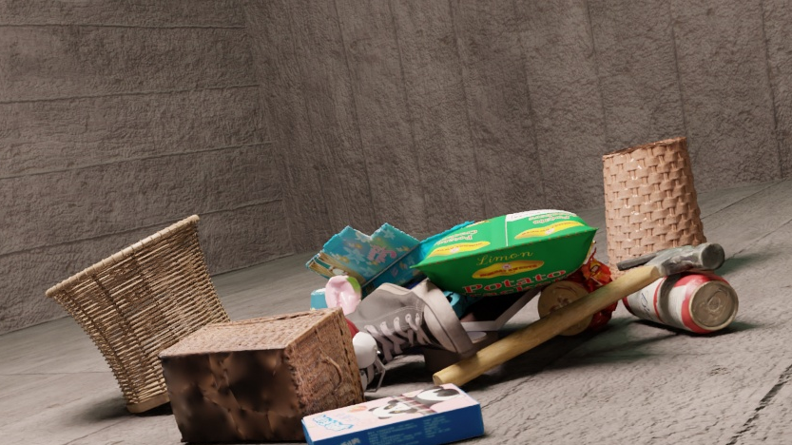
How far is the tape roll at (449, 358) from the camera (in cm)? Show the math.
Edges: (424, 362), (498, 335)
Physical size parallel to the image plane: about 9.8 cm
Apparent size = sqrt((498 - 424)^2 + (362 - 335)^2) = 79 px
Focal length: about 870 px
Distance from the camera = focal length * physical size / apparent size = 870 * 9.8 / 79 = 107.9 cm
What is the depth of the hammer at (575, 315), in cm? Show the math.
Edges: (434, 375), (720, 245)
Physical size parallel to the image plane: about 34.9 cm
Apparent size = sqrt((720 - 434)^2 + (375 - 245)^2) = 314 px
Distance from the camera = focal length * physical size / apparent size = 870 * 34.9 / 314 = 96.7 cm
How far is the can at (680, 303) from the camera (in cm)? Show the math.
Edges: (621, 303), (739, 303)
Physical size parallel to the image plane: about 13.9 cm
Apparent size = 739 - 621 = 118 px
Distance from the camera = focal length * physical size / apparent size = 870 * 13.9 / 118 = 102.5 cm
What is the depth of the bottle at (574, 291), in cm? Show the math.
Edges: (540, 316), (602, 262)
Physical size parallel to the image plane: about 10.4 cm
Apparent size = sqrt((602 - 540)^2 + (316 - 262)^2) = 82 px
Distance from the camera = focal length * physical size / apparent size = 870 * 10.4 / 82 = 110.3 cm
